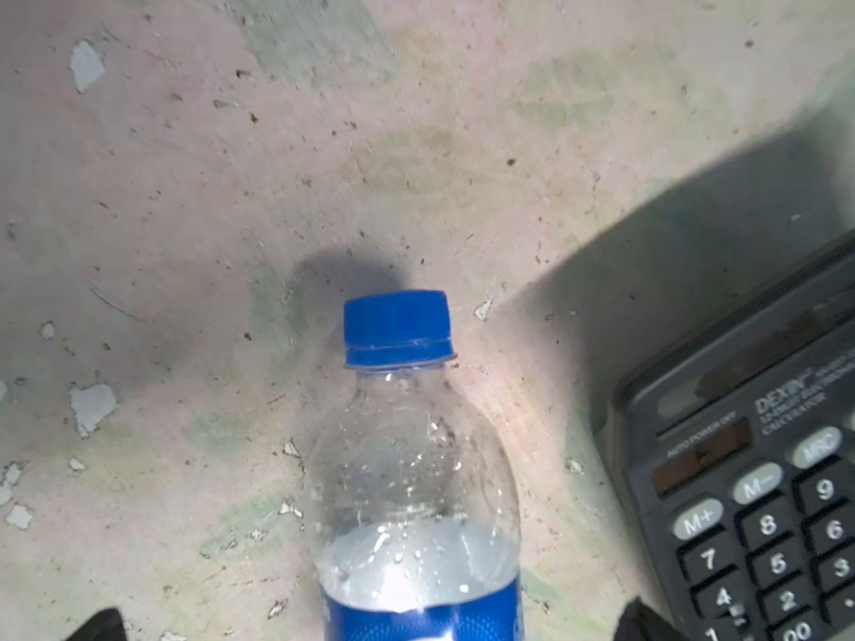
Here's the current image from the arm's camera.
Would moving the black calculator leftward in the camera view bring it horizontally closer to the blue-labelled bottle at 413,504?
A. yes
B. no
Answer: A
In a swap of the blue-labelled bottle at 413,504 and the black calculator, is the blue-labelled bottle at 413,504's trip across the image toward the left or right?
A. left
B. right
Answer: B
